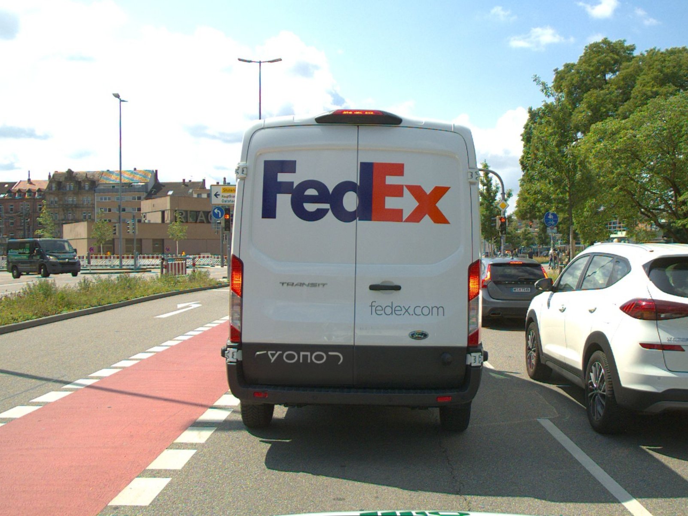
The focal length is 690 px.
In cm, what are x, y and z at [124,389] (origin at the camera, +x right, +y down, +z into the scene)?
(-241, 138, 777)

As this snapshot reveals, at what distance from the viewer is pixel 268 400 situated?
16.7ft

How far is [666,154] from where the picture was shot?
3041cm

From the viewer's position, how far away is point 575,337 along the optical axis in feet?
23.0

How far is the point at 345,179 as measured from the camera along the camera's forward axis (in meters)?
5.24

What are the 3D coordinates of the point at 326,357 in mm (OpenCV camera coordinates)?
(-128, 693, 5116)

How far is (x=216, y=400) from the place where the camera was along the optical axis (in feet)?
23.8

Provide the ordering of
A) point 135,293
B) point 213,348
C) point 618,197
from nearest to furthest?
point 213,348
point 135,293
point 618,197

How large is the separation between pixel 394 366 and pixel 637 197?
28.5m

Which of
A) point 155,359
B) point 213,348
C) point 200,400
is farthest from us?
point 213,348

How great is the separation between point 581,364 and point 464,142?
113 inches

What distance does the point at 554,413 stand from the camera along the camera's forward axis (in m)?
6.71

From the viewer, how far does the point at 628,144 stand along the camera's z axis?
2970 centimetres

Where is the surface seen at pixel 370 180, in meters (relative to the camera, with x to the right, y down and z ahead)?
(0.20, -0.55, 5.16)

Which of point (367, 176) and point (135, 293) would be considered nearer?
point (367, 176)

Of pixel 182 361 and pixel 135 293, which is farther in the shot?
pixel 135 293

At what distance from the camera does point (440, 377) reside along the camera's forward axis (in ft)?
16.6

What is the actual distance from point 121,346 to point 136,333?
1635mm

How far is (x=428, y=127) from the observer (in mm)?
5236

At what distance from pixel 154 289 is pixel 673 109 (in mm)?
22625

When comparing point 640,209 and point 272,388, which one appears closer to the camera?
point 272,388

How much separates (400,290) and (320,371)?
818 mm

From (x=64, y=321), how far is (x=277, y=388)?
10.9m
